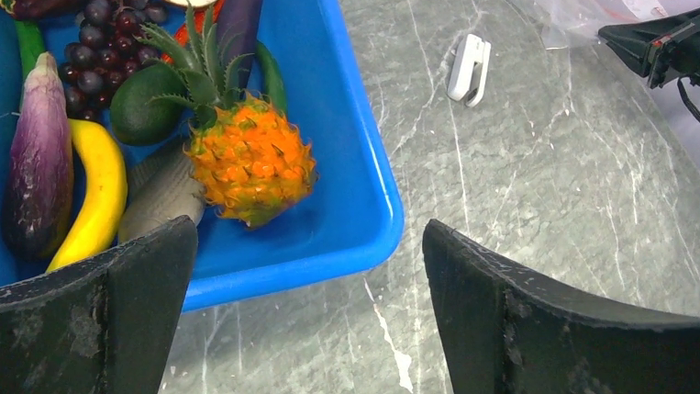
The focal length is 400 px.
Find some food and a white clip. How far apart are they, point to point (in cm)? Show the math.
Food: pixel (37, 200), depth ≈ 29.2 cm
White clip: pixel (472, 60), depth ≈ 51.9 cm
Difference across the image ≈ 44.3 cm
Depth difference = 51.9 - 29.2 = 22.7 cm
Total distance = √(difference across the image² + depth difference²) = √(44.3² + 22.7²) = 49.8 cm
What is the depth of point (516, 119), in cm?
54.4
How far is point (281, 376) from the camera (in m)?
0.351
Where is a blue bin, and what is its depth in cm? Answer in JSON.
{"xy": [334, 235], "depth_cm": 36.7}
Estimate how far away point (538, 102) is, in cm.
56.9
